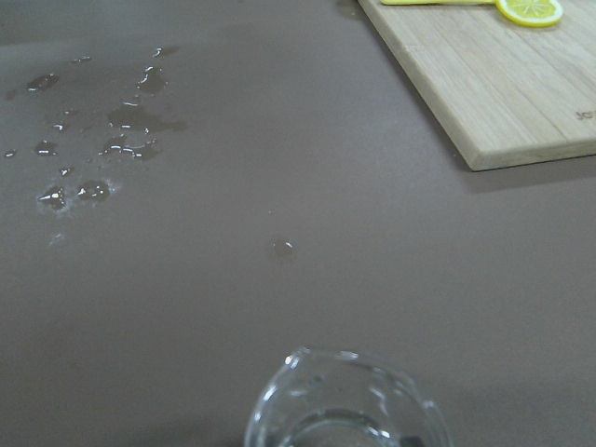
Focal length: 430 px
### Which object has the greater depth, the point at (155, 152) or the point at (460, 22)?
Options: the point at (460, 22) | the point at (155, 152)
the point at (460, 22)

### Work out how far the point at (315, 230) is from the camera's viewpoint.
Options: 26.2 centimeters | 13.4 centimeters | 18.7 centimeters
26.2 centimeters

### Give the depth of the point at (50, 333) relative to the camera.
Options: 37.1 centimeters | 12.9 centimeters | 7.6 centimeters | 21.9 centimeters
21.9 centimeters

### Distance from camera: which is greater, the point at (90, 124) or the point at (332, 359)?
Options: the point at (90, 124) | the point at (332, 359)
the point at (90, 124)

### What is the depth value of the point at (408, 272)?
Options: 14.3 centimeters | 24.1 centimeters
24.1 centimeters

